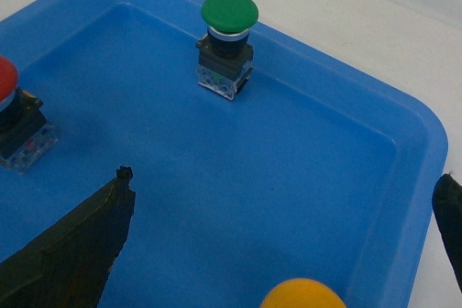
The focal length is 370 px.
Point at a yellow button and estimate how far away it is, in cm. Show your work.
Pixel: (303, 300)
Endpoints: (265, 297), (340, 297)
Span in pixels = 340 - 265 = 75 px
Real span ≈ 3.0 cm
Depth = focal length * real span / span in pixels = 370 * 3.0 / 75 = 14.8 cm
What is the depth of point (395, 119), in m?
0.277
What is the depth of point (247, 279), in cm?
21.4
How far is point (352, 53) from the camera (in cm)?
34.6
